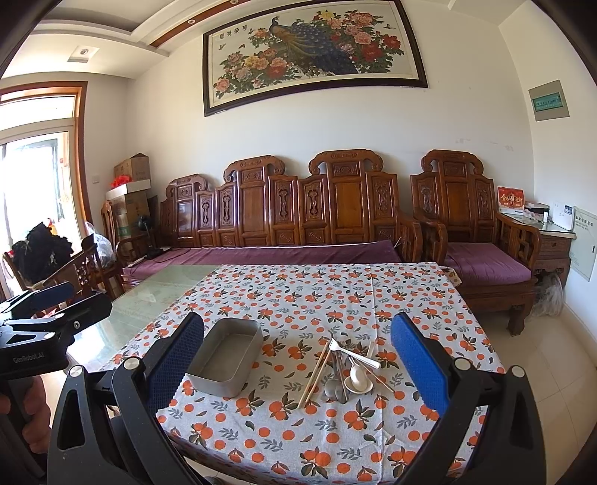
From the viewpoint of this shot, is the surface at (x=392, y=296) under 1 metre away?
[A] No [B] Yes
B

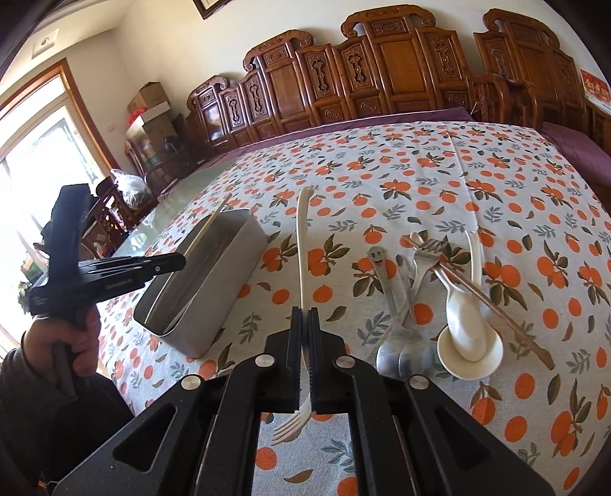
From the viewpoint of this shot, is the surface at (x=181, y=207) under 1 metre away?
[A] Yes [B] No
A

